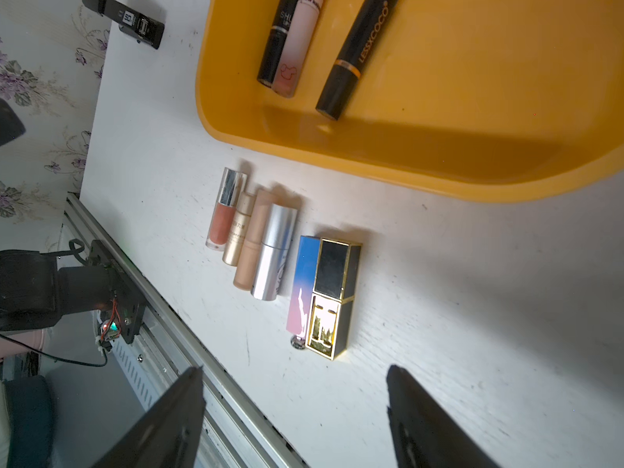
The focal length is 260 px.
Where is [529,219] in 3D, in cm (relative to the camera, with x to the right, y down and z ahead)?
(11.2, -0.7, 14.6)

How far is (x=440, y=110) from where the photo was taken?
0.546ft

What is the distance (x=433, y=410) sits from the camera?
0.076 meters

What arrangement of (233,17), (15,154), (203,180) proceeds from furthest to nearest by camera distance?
(15,154) → (203,180) → (233,17)

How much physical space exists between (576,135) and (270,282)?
195 millimetres

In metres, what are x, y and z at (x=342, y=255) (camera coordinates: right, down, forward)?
(0.019, 0.013, 0.175)

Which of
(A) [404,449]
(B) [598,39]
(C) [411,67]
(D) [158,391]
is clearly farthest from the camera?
(D) [158,391]

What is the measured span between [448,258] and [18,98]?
71.8 centimetres

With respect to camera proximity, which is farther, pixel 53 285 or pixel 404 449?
pixel 53 285

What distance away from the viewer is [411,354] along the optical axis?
172 mm

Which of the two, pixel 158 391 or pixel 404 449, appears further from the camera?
pixel 158 391

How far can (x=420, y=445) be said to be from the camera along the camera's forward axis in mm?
75

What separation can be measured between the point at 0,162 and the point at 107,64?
26.6 cm

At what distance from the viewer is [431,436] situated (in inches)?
2.79

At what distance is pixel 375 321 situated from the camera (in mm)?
185

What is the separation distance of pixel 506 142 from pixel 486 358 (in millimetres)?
110

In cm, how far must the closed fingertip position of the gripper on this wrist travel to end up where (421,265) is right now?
11.2

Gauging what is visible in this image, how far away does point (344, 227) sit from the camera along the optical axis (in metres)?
0.199

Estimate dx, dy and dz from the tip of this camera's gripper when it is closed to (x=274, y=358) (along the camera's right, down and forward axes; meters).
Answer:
(-0.026, 0.051, 0.133)

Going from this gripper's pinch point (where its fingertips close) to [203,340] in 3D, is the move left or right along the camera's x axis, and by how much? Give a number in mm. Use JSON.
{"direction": "left", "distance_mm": 111}

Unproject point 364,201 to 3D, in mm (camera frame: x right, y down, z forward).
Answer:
(37, -22, 191)

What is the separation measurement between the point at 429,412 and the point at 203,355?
26.9cm

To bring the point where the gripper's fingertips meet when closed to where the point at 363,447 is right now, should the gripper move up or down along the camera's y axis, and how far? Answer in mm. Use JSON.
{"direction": "down", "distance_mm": 87}

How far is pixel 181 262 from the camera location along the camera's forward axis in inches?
12.00

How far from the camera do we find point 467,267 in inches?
6.26

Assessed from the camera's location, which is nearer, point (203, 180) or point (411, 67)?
point (411, 67)

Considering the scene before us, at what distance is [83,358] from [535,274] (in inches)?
25.13
